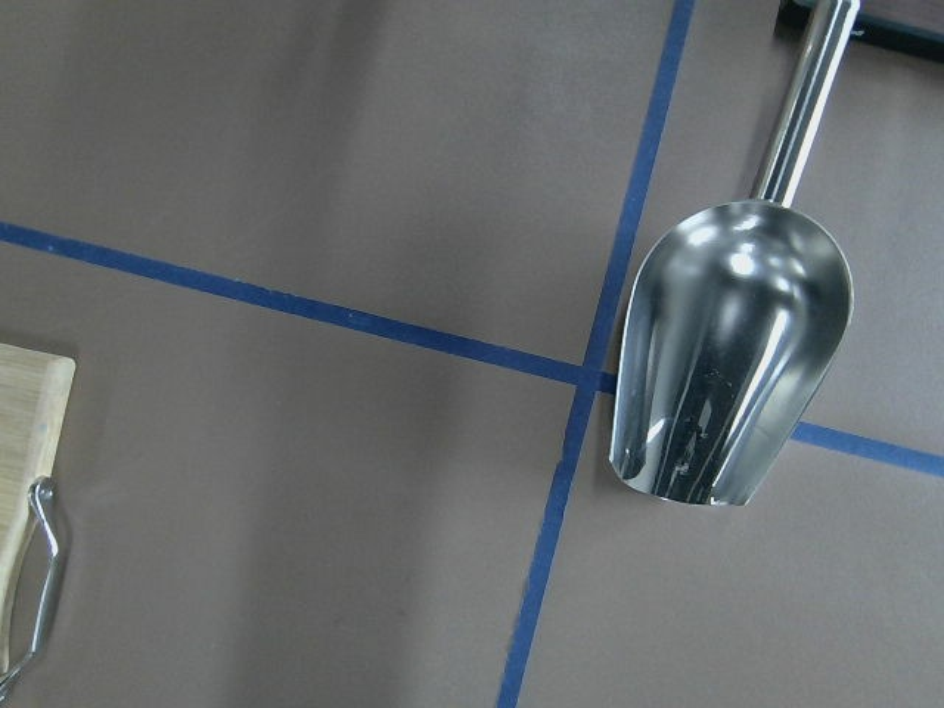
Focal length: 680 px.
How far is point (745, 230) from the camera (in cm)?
30.7
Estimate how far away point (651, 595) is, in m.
0.34
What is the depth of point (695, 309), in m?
0.32
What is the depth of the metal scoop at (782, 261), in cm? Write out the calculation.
Actual size: about 8.0 cm
Endpoints: (688, 218), (851, 294)
Size in pixels = sqrt((851 - 688)^2 + (294 - 218)^2) = 180 px
Distance = focal length * actual size / size in pixels = 680 * 8.0 / 180 = 30.2 cm
